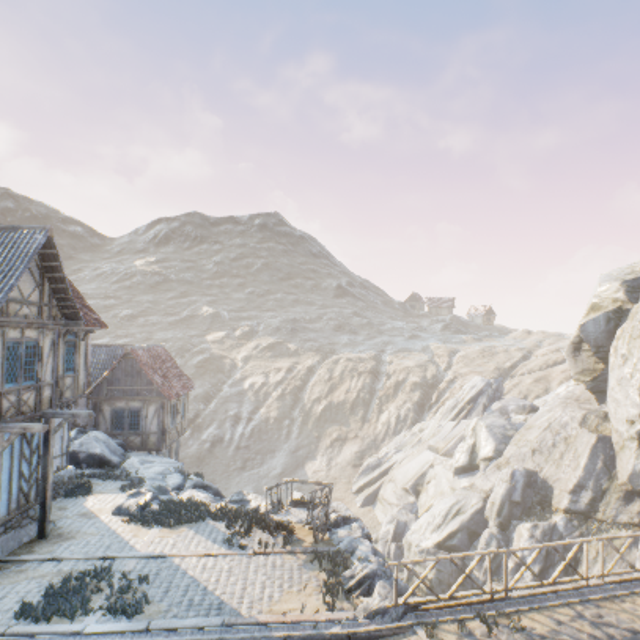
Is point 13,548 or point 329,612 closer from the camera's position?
point 329,612

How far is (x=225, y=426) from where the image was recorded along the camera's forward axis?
2278 inches

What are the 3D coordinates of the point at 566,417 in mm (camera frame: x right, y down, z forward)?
(17363, 6866, 34206)

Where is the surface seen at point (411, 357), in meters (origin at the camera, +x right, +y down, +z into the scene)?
(13.72, 5.67, 73.64)

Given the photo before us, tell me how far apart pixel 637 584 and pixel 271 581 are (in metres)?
9.98

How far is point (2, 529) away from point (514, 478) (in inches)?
1097

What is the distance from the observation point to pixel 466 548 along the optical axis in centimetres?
3160

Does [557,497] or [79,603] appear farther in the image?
[557,497]

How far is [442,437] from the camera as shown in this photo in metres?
45.3

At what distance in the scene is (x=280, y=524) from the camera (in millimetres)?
17612

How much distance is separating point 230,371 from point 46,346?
5460cm

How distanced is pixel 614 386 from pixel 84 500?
93.7 ft

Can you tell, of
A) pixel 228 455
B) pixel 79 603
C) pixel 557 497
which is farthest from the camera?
pixel 228 455

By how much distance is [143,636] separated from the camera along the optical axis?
1147 centimetres

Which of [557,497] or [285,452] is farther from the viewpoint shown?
[285,452]

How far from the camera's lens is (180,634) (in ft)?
37.7

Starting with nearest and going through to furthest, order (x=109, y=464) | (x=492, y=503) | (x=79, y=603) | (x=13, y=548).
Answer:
(x=79, y=603) < (x=13, y=548) < (x=109, y=464) < (x=492, y=503)

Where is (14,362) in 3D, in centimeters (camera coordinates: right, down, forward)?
(-914, 130, 1584)

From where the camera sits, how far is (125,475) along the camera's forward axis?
24.5m

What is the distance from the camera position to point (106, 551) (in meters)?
16.1

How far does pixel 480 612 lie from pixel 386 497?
32.8 meters

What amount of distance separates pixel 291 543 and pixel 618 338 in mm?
25599

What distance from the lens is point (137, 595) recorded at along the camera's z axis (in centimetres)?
1335
